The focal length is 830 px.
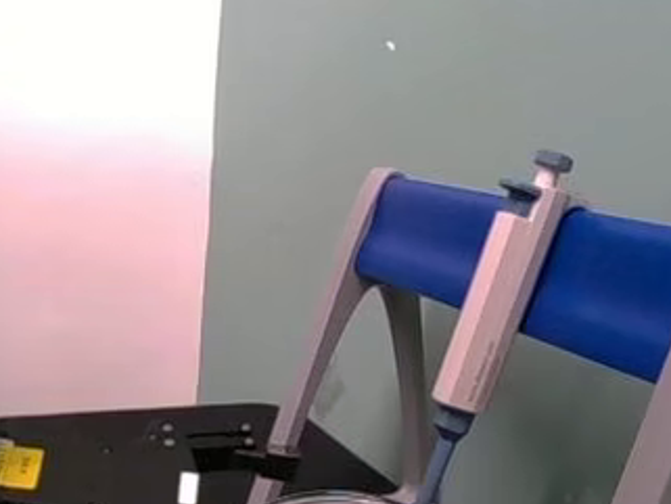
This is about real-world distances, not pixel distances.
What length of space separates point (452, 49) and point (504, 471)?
32.4 cm

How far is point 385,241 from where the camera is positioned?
54.7cm

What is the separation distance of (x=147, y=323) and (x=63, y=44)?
363 mm

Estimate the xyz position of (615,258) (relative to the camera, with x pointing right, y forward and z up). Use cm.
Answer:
(13.0, 39.3, -0.4)

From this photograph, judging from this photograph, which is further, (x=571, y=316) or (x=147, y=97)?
(x=147, y=97)

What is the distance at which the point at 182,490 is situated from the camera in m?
0.359

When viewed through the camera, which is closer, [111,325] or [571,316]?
[571,316]

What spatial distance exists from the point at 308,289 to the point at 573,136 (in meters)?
0.377

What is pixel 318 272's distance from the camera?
2.765 feet

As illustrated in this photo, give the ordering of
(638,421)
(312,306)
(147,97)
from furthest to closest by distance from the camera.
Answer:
(147,97)
(312,306)
(638,421)

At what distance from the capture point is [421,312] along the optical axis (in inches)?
26.40

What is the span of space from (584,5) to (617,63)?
51 mm

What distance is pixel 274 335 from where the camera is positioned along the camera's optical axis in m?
0.933

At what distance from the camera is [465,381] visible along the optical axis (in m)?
0.413

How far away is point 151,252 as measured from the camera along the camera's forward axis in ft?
3.540

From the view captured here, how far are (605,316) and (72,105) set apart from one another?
2.598ft

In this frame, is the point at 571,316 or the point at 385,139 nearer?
the point at 571,316

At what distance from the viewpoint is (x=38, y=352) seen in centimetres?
104.8

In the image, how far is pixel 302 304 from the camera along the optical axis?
0.875 metres

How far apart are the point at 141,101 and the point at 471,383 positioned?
2.438ft

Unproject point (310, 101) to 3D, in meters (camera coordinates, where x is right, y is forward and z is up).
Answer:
(-0.027, 0.862, 0.151)

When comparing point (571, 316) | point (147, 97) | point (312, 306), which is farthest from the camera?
point (147, 97)

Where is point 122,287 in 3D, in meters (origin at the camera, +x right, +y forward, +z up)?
(-0.281, 1.073, -0.048)
